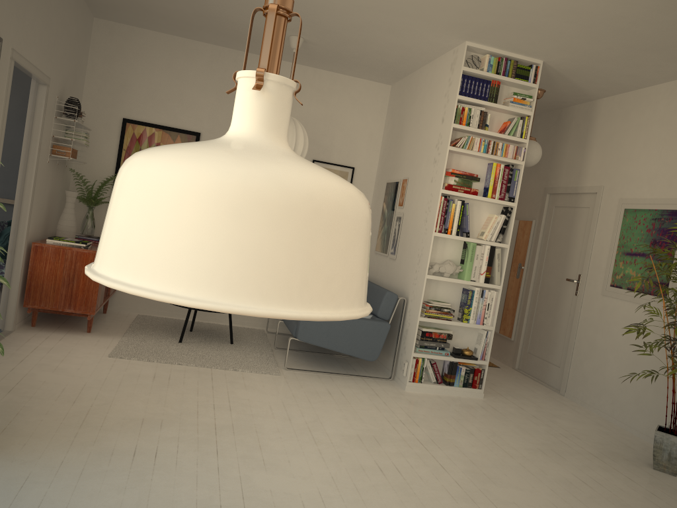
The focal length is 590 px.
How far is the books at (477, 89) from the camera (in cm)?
491.1
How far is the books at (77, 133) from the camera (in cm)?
550.5
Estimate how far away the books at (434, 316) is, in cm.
497.7
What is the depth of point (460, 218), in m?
4.939
